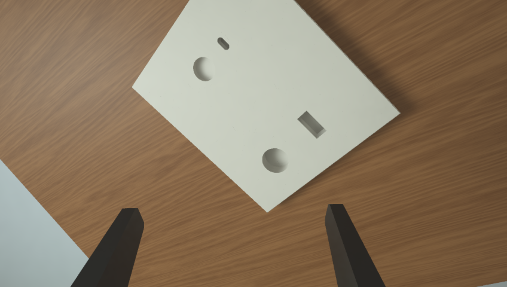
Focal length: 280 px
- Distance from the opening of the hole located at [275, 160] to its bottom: 1.2 centimeters
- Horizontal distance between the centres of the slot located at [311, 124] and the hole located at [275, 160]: 4.6 centimeters
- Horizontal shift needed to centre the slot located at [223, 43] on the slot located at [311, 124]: 9.6 centimeters
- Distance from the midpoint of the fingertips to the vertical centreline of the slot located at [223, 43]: 7.7 centimeters
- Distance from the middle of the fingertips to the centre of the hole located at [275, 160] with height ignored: 3.4 centimeters
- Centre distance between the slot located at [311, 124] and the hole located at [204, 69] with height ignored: 10.0 centimeters
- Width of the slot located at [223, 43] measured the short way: 0.5 centimeters
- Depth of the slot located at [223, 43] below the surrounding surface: 0.9 centimeters
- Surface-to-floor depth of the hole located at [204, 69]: 0.5 centimeters
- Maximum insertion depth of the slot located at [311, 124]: 1.1 centimeters
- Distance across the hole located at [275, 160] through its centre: 2.4 centimeters
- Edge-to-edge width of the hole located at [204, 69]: 2.0 centimeters
